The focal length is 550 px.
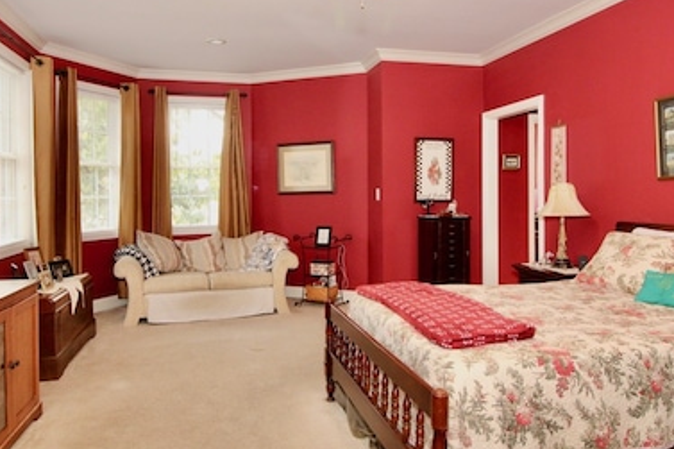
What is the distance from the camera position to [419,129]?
569cm

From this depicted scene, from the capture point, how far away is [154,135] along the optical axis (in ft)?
20.7

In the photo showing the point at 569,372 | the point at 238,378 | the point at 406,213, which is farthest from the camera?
the point at 406,213

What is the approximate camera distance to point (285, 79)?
6509 millimetres

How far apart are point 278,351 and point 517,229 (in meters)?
3.21

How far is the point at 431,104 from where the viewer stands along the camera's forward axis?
5.69m

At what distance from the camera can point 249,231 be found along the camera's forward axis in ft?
21.6

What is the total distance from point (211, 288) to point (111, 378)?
1714mm

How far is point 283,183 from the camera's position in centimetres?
661

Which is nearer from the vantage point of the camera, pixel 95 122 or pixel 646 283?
pixel 646 283

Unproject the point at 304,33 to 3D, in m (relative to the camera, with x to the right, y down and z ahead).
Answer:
(-0.30, -1.78, 4.99)

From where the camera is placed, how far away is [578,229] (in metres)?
4.50

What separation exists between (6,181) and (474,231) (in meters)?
4.46

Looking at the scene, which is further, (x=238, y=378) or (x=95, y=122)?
(x=95, y=122)

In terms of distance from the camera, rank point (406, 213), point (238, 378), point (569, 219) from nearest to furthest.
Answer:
point (238, 378) < point (569, 219) < point (406, 213)

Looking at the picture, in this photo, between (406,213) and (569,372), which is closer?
(569,372)

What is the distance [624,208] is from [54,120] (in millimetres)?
4981

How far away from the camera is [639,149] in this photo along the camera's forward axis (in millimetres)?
3802

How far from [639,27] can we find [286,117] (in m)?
3.93

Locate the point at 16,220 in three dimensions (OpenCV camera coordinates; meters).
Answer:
(-2.81, -0.04, 4.83)

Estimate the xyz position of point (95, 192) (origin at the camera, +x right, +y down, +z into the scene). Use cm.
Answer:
(-268, -37, 610)

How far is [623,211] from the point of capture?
3968 millimetres

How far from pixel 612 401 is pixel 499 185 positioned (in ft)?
13.4
